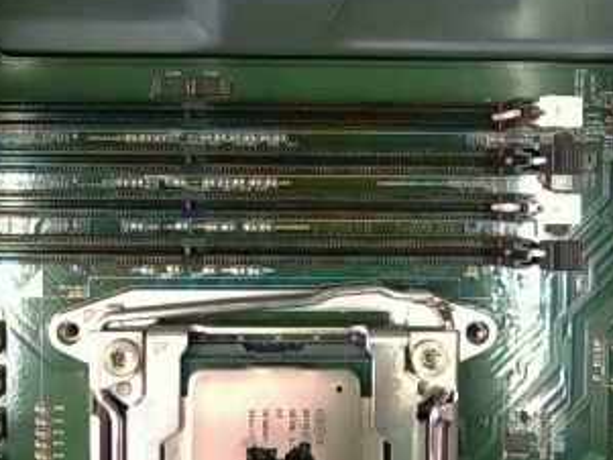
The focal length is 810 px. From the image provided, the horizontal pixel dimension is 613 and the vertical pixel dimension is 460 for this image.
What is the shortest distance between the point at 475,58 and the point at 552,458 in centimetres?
9.7

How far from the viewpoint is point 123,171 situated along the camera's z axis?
18.4 centimetres

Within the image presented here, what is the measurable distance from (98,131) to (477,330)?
101 millimetres

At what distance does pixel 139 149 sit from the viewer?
0.18 m

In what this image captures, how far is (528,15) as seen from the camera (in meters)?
0.16

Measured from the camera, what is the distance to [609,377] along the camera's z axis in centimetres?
19.9

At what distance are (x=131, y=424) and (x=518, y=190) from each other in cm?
10.3

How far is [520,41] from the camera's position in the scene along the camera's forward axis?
18.0 cm

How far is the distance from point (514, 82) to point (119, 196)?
9.6cm

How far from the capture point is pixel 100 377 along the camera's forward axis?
7.13 inches

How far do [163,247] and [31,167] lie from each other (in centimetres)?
3.6

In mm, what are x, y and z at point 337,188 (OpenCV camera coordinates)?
(7, -10, 188)

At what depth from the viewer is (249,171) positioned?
18.7cm

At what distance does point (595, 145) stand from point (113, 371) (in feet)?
0.41

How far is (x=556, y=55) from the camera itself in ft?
0.62

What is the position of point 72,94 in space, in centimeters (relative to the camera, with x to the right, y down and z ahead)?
(-5.4, -3.1, 18.3)

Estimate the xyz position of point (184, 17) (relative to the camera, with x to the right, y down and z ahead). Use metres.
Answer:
(-0.025, -0.044, 0.164)

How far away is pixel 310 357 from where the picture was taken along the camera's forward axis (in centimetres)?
18.7
